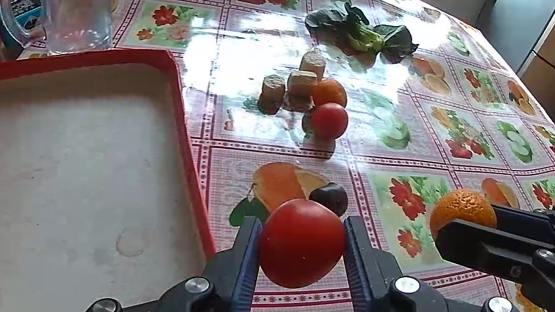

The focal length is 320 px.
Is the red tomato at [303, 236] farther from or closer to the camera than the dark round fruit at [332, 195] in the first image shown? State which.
Closer

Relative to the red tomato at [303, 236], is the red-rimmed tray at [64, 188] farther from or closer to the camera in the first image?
Farther

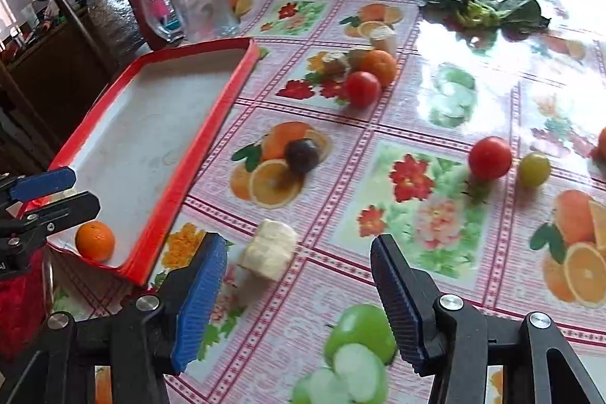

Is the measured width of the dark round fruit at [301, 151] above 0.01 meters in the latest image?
Yes

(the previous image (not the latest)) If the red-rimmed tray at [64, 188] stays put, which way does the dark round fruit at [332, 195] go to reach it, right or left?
Left

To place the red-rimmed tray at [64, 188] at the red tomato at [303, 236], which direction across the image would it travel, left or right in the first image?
Right

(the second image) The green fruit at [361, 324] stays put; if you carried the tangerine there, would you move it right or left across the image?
Right

